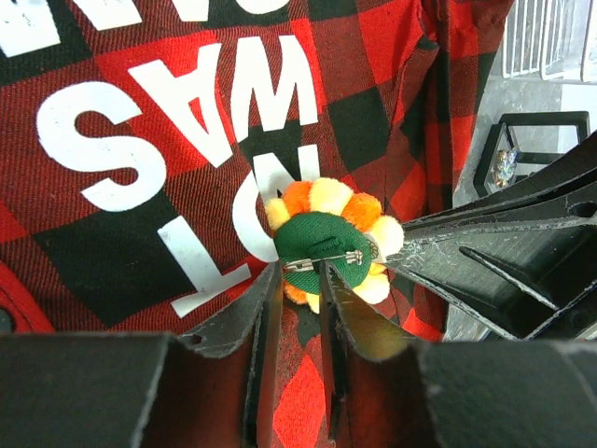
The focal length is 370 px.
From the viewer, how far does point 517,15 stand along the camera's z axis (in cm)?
32.5

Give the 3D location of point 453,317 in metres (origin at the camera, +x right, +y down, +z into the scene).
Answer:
(0.141, 0.086, 0.341)

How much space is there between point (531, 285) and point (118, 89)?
0.177m

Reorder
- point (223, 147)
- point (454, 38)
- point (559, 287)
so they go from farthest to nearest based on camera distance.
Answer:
1. point (454, 38)
2. point (559, 287)
3. point (223, 147)

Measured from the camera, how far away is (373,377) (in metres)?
0.052

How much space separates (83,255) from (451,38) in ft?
0.795

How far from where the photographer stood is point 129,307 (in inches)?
4.82

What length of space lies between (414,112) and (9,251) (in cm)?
21.2

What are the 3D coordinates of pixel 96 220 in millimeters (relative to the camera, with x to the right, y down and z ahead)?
(-64, -1, 112)

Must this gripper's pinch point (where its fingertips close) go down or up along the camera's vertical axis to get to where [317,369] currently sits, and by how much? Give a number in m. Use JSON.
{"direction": "down", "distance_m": 0.056}

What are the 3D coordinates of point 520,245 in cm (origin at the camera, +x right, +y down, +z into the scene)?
(9.3, 0.8, 15.5)

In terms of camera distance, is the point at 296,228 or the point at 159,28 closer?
the point at 159,28

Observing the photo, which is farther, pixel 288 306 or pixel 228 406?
pixel 288 306

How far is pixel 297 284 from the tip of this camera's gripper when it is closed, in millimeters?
8

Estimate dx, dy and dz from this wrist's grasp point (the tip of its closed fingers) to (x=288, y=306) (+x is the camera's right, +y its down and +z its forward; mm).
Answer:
(-5, 19, 22)

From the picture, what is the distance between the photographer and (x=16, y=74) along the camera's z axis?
92mm

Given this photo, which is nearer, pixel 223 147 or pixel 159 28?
pixel 159 28

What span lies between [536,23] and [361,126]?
0.961ft

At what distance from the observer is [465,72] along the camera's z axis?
241mm

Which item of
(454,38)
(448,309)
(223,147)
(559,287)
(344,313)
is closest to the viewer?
(344,313)

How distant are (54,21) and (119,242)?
0.063 m

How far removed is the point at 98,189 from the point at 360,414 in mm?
97

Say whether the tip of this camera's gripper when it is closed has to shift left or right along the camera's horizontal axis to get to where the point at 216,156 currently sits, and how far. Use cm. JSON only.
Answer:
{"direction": "left", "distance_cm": 2.9}

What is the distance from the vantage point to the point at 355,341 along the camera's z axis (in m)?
0.074

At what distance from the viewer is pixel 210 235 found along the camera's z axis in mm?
132

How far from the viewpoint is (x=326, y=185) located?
15.0 centimetres

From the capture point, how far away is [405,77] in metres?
0.206
